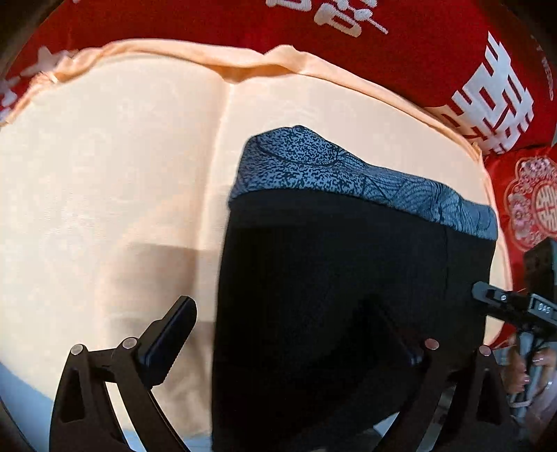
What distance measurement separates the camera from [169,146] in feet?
0.565

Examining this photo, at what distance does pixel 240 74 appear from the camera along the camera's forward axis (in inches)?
8.57

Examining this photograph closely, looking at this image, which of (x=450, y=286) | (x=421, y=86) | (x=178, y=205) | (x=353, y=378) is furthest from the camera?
(x=421, y=86)

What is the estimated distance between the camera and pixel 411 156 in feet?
0.833

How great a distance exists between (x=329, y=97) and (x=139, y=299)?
306mm

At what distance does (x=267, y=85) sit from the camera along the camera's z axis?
0.225m

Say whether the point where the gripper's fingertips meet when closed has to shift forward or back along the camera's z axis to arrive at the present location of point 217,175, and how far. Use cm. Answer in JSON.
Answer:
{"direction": "forward", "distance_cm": 6.6}

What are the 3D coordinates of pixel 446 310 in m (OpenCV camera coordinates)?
(0.123, 0.056, 0.119)

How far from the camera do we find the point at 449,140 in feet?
1.035

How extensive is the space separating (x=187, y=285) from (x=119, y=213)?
86 millimetres

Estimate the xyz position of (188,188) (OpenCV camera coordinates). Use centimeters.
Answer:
(-8.3, -4.2, 17.8)

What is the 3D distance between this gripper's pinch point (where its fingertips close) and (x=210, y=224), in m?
0.094

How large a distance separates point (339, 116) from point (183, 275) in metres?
0.248

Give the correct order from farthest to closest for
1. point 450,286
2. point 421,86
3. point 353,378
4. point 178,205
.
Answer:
point 421,86, point 178,205, point 450,286, point 353,378

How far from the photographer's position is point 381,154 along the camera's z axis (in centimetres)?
23.6

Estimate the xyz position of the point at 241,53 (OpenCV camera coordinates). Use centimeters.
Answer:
(-5.1, -23.4, 20.0)

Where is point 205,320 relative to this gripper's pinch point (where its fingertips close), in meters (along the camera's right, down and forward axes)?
(-0.062, 0.036, 0.031)

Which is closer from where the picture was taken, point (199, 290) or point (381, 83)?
point (199, 290)

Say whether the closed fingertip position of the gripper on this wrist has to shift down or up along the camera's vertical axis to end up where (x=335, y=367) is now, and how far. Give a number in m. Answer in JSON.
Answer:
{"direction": "down", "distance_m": 0.034}

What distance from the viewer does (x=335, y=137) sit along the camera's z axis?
224 mm

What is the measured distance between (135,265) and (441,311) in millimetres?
235

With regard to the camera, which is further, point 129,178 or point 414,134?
point 414,134

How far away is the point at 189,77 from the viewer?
7.40 inches

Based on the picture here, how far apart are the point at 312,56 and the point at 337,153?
0.228 m

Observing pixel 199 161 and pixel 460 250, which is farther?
pixel 199 161

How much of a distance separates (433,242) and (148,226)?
221mm

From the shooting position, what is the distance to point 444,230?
0.134 metres
